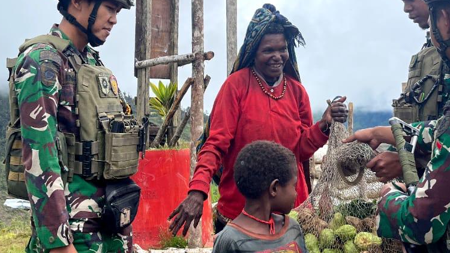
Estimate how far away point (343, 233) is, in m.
3.10
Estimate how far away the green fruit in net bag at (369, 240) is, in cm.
301.0
